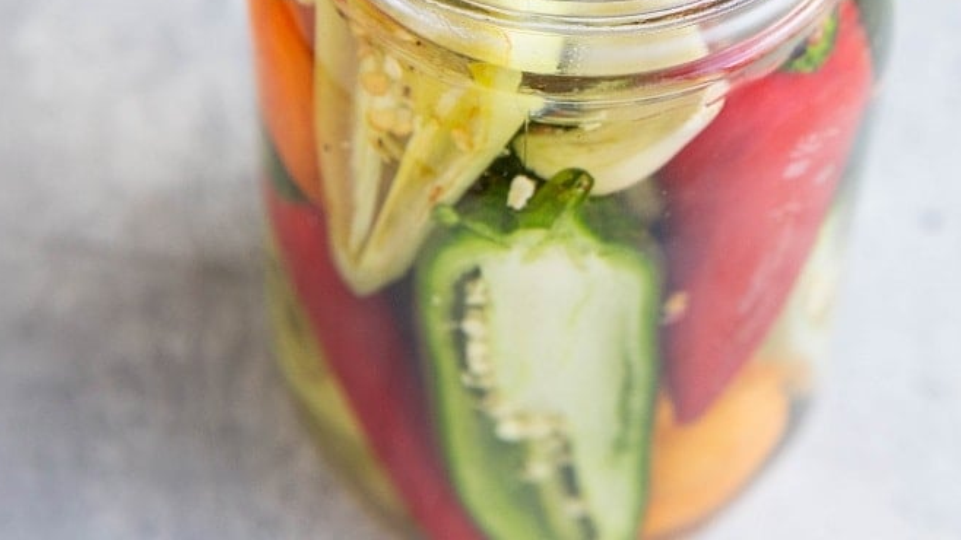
Determine the physical width of the red pepper at (755, 207).
[A] 37 mm
[B] 25 mm
[B]
Compute the depth of the orange pepper at (282, 67) in camera coordinates.
[A] 430 mm
[B] 805 mm
[A]
